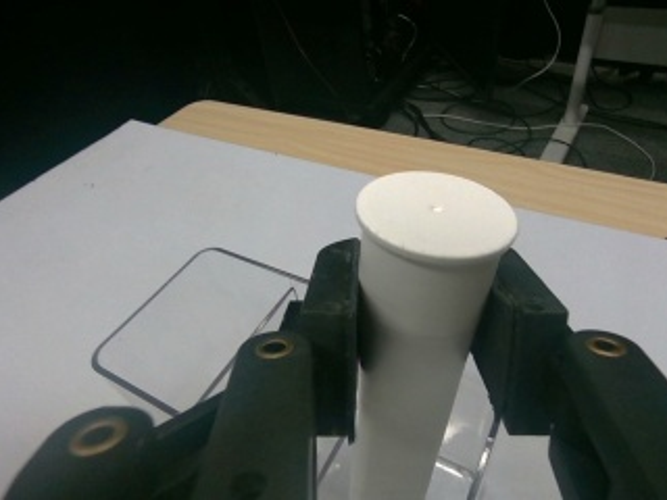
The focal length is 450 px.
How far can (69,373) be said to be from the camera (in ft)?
0.923

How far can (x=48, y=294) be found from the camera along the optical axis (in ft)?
1.098

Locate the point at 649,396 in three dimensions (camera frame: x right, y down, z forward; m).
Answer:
(0.041, 0.019, 0.055)

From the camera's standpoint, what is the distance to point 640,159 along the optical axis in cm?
127.2

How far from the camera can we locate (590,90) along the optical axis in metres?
1.578

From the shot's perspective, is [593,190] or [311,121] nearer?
[593,190]

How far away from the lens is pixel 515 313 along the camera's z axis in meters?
0.072

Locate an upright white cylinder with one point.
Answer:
(436, 215)

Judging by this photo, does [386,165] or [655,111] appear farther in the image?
[655,111]

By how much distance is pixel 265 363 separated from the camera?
6.7 centimetres

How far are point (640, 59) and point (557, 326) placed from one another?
1.485 metres

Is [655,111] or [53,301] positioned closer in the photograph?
[53,301]

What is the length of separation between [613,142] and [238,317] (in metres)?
1.512

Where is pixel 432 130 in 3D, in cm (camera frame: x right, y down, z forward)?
(34.2, -41.1, 152.9)

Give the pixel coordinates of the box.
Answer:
[190,313]

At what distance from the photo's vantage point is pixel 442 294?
7.4 cm

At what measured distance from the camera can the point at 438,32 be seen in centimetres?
164.9

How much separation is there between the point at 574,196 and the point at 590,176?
0.111ft

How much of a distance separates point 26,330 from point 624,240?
0.397 m
